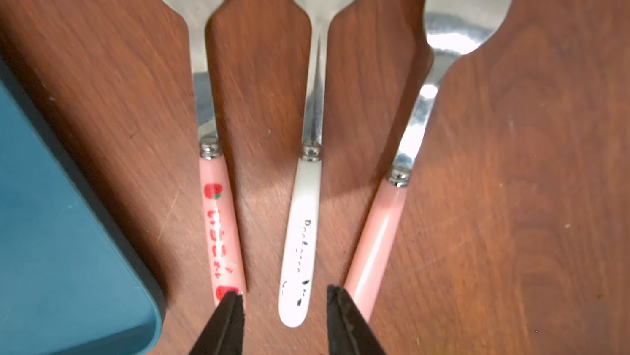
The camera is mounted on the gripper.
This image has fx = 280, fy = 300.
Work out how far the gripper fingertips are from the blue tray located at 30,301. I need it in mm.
approximately 146 millimeters
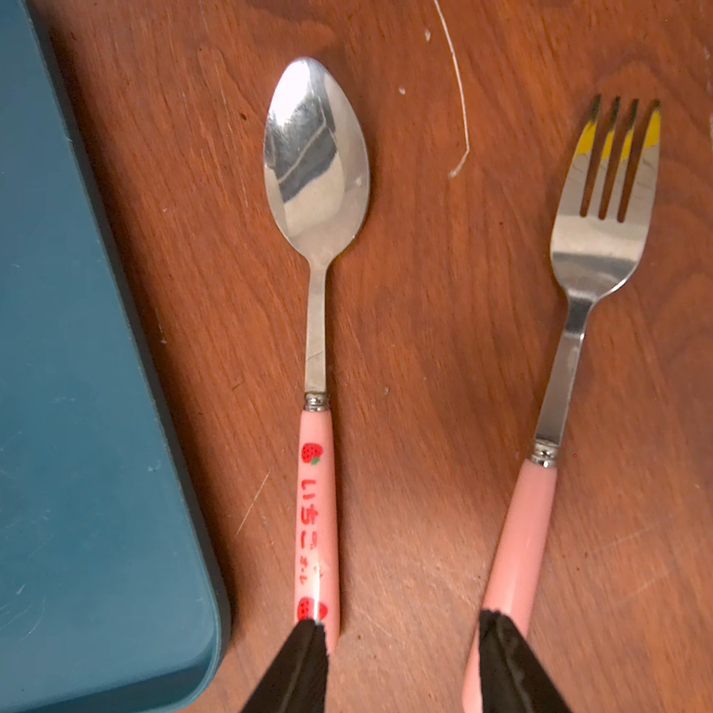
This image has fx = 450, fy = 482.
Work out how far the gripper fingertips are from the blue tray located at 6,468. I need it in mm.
approximately 182 millimeters
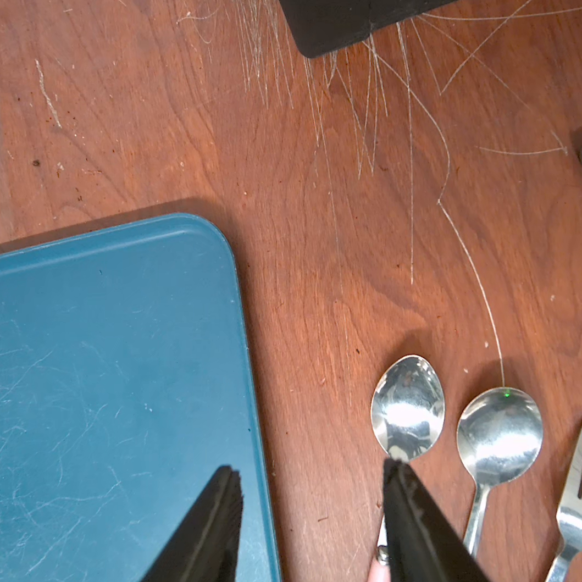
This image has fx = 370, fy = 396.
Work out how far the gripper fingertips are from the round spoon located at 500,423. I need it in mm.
approximately 116 millimeters
